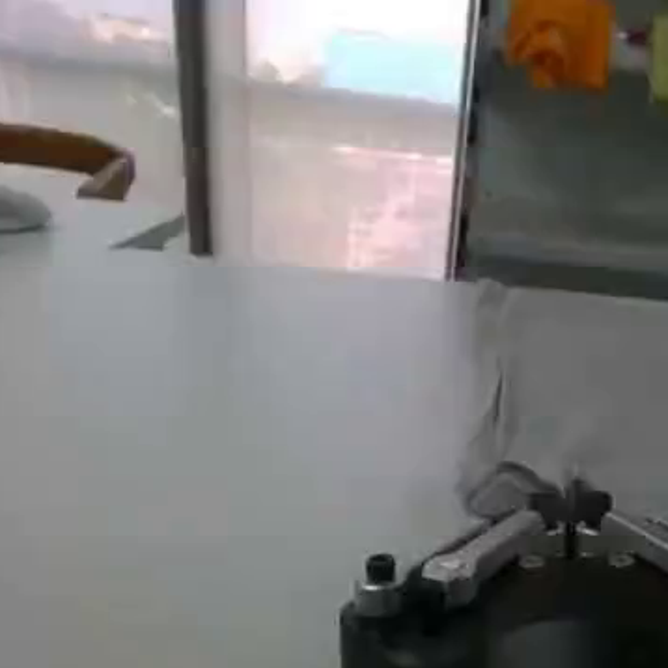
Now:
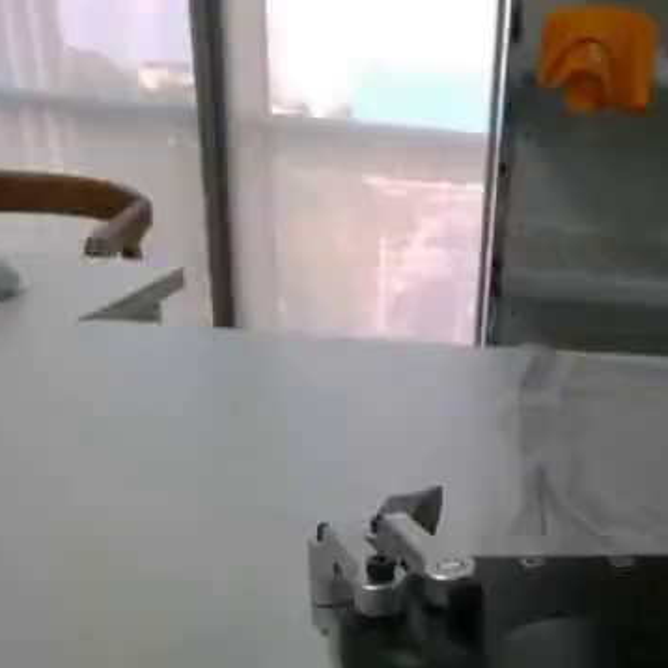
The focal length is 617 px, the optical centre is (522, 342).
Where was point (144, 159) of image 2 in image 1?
[121, 115]
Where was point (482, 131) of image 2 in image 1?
[452, 102]
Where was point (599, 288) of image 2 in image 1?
[556, 250]
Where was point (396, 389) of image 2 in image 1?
[380, 307]
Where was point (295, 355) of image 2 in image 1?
[295, 281]
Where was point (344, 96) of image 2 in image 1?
[317, 62]
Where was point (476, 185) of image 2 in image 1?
[446, 158]
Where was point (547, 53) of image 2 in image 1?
[514, 32]
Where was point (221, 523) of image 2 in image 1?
[258, 379]
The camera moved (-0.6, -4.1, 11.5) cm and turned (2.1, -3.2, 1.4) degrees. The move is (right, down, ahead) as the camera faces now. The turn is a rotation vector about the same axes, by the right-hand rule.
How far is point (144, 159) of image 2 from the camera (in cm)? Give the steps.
In image 1: (121, 115)
Lens distortion: small
Corrected for the turn = (121, 115) rotated by (-2.1, 3.2, -1.4) degrees = (168, 156)
Shift in x = 168 − 144 = 24 px
Pixels from centre = 168 − 522 = -354 px
Depth = (focal length × move right − pixels from centre × move ahead) ÷ shift = (617 × (-0.6) − (-354) × 11.5) ÷ 24 = (-370.2 − (-4071)) ÷ 24 = 3700.8 ÷ 24 = 154.2 cm
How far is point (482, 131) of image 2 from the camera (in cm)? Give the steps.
In image 1: (452, 102)
Lens distortion: small
Corrected for the turn = (452, 102) rotated by (-2.1, 3.2, -1.4) degrees = (482, 130)
Shift in y = 130 − 131 = -1 px, too small to triangulate
Estimated depth ≈ 151.5 cm
